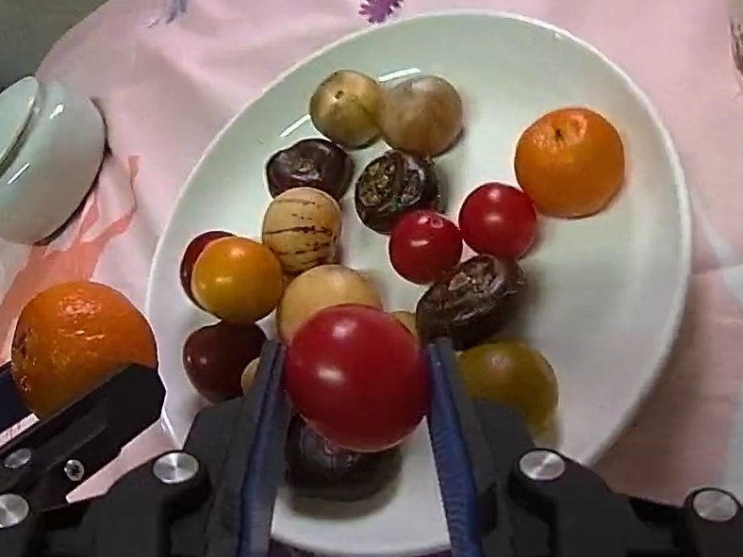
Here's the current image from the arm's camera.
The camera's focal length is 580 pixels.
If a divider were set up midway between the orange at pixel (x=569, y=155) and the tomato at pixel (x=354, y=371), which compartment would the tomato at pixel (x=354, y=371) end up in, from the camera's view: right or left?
left

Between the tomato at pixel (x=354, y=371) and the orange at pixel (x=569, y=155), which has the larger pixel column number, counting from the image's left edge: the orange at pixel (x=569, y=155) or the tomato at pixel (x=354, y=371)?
the orange

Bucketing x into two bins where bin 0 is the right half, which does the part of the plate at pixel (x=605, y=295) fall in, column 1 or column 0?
column 0

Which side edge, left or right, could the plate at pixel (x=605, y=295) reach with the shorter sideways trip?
right

